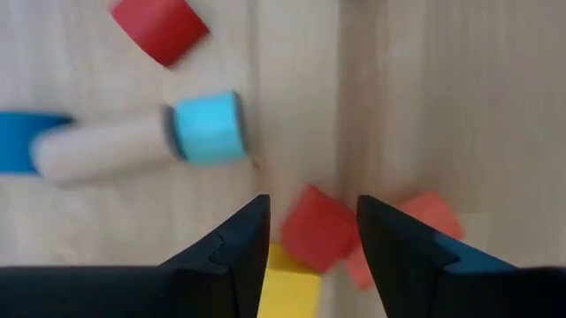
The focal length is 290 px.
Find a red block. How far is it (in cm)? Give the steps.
Position in the image: (319, 232)
Edge pixels: (290, 213), (350, 249)
Apparent size = sqrt((350 - 290)^2 + (249 - 213)^2) = 70 px
Actual size: about 3.4 cm
Depth = focal length * actual size / apparent size = 290 * 3.4 / 70 = 14.1 cm
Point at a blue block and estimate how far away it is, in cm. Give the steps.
Position in the image: (207, 128)
Edge pixels: (203, 97), (213, 164)
Apparent size = sqrt((213 - 203)^2 + (164 - 97)^2) = 68 px
Actual size: about 3.4 cm
Depth = focal length * actual size / apparent size = 290 * 3.4 / 68 = 14.5 cm
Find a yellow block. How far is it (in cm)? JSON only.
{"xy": [292, 281], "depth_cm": 13.8}
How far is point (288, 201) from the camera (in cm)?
16.3
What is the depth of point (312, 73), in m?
0.15
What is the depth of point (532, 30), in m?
0.15
